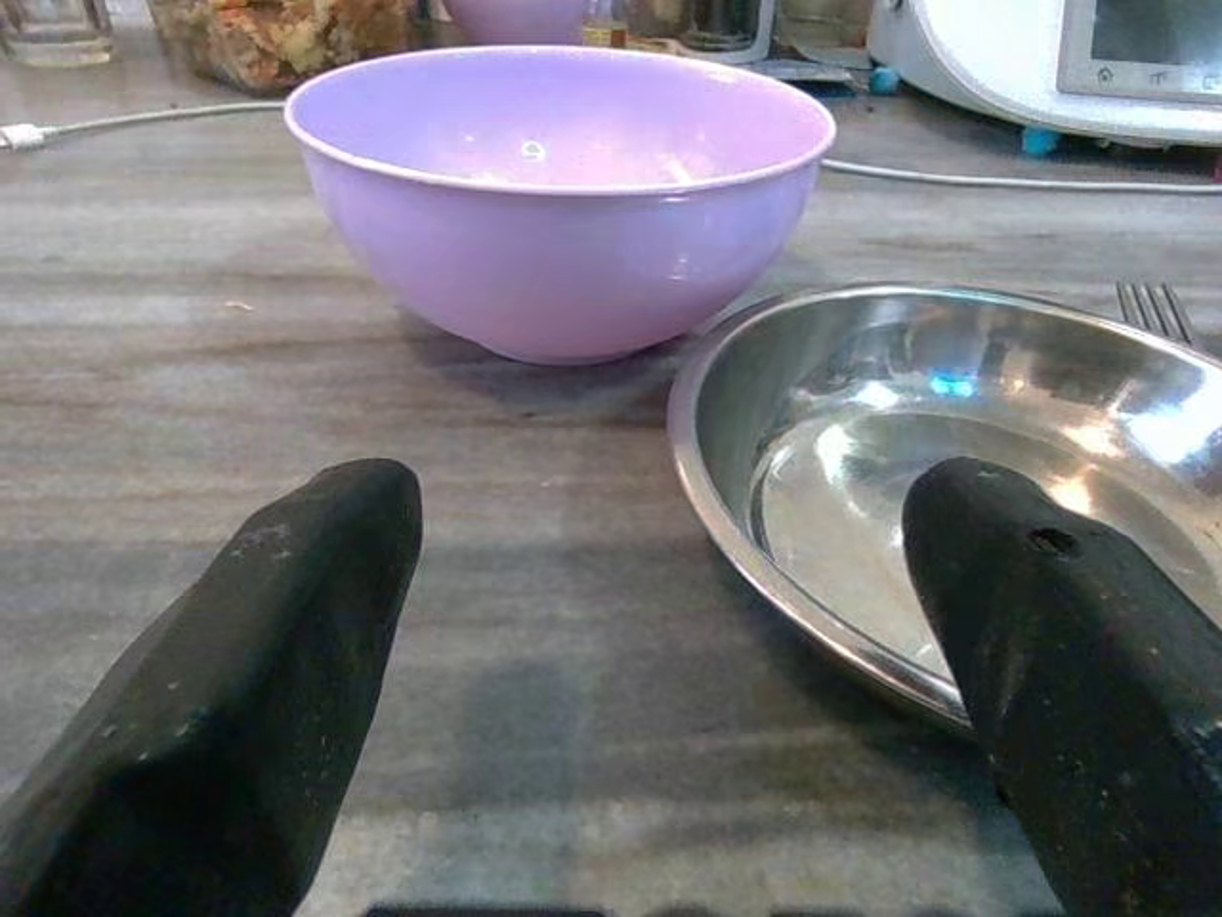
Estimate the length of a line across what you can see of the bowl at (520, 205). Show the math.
True span ~ 11.6 cm
Endpoints: (321, 205), (804, 205)
Apparent span = 804 - 321 = 483 px
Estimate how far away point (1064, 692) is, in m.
0.070
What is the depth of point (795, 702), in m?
0.137
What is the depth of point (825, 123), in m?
0.197
